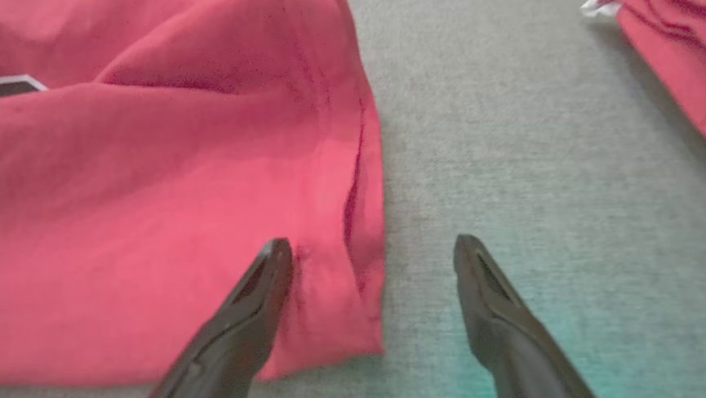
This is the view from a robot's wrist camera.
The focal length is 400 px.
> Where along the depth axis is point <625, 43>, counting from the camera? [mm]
I'd estimate 176 mm.
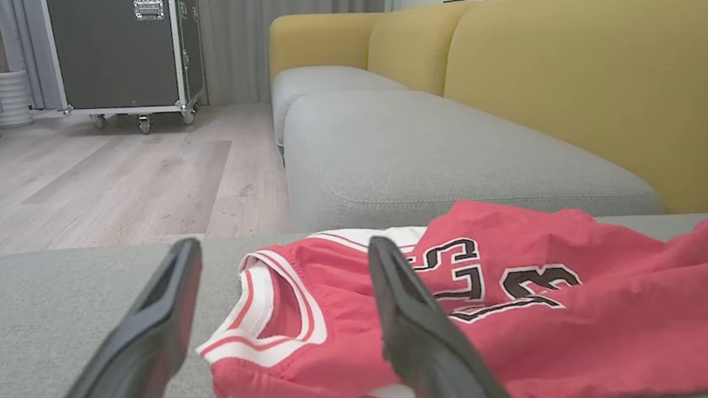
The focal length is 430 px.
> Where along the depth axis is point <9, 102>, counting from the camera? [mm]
I'd estimate 2435 mm.
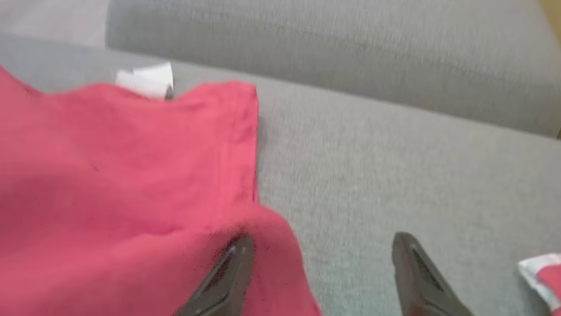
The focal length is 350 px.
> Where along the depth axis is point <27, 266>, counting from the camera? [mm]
I'd estimate 123 mm.
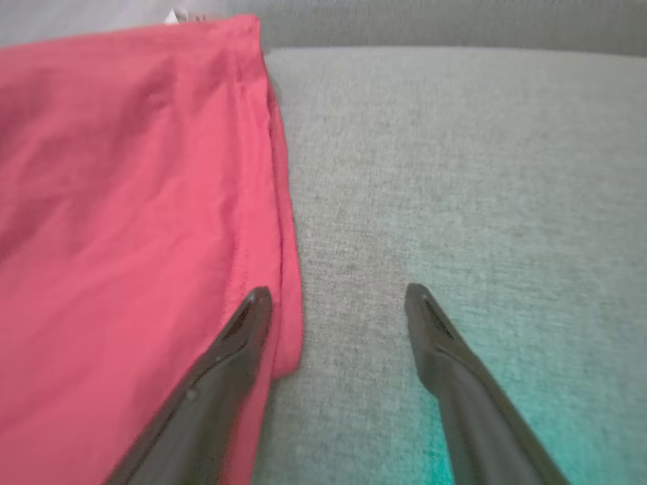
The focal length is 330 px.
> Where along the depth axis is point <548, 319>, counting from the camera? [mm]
I'd estimate 101 mm.
